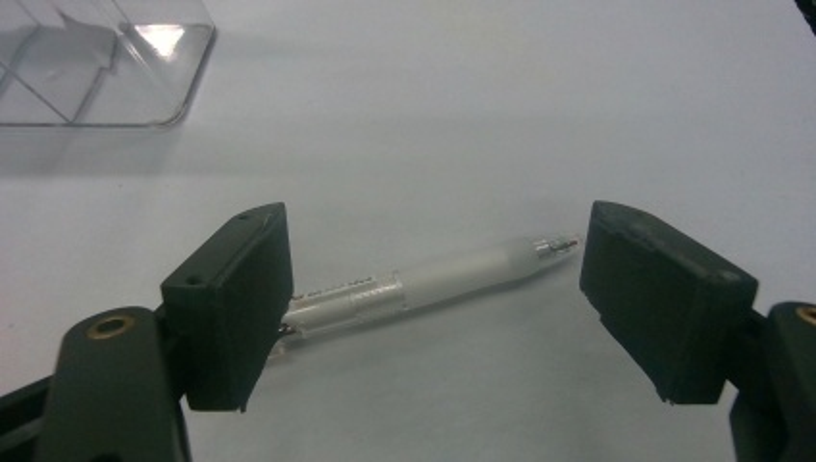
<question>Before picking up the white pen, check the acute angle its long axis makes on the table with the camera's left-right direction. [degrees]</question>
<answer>14</answer>
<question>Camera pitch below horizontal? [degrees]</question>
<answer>63</answer>
